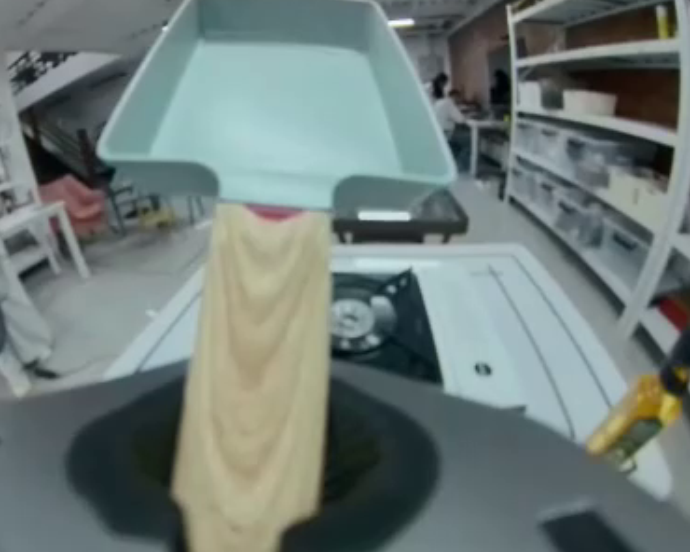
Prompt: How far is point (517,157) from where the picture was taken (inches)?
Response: approximately 110.5 in

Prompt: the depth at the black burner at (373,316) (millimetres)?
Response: approximately 405 mm

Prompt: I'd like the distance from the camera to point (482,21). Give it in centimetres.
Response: approximately 355.1 cm

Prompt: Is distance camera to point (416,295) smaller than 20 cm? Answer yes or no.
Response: no

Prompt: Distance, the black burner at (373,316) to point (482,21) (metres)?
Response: approximately 5.740 m

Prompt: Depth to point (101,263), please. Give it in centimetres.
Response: approximately 215.3 cm

